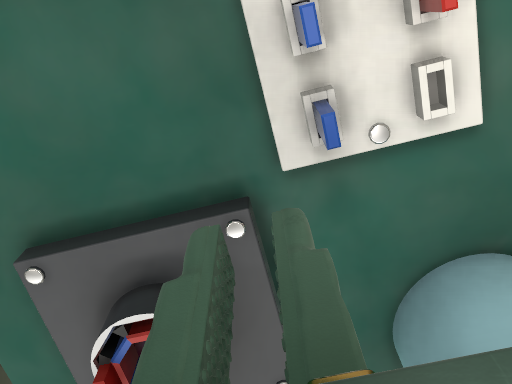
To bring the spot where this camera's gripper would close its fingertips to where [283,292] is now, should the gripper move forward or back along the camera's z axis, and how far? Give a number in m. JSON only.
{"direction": "back", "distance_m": 0.046}

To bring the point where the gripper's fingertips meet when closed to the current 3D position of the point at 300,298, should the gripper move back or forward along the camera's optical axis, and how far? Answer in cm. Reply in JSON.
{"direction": "back", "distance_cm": 5.1}

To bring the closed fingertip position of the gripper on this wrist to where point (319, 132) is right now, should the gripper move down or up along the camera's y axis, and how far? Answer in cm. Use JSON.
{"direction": "up", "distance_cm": 4.1}

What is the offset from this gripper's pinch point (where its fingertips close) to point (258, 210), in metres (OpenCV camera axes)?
(0.002, -0.009, 0.058)

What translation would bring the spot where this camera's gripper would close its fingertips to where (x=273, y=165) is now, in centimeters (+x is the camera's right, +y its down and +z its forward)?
(0.9, -2.9, 4.9)

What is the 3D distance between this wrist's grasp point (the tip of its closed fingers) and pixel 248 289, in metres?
0.064

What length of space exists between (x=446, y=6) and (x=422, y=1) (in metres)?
0.018

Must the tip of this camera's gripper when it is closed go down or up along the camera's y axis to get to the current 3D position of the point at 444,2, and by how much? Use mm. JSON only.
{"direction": "up", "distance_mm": 77}

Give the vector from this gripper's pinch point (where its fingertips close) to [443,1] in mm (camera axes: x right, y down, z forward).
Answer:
(60, -77, -9)

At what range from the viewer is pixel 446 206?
210 mm

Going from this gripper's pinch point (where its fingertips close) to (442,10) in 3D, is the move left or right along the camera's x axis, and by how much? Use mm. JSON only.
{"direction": "right", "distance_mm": 60}

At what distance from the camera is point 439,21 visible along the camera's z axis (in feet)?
0.561

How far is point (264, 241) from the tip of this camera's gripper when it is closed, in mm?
65

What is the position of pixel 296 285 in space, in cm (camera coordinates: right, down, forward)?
(0.9, 2.2, 10.6)

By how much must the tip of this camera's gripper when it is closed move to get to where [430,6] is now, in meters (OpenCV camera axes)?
(0.060, -0.080, 0.001)

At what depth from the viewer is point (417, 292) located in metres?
0.220

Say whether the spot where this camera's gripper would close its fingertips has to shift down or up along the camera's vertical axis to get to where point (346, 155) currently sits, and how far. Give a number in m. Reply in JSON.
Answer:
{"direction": "up", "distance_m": 0.033}

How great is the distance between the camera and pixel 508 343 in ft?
0.551
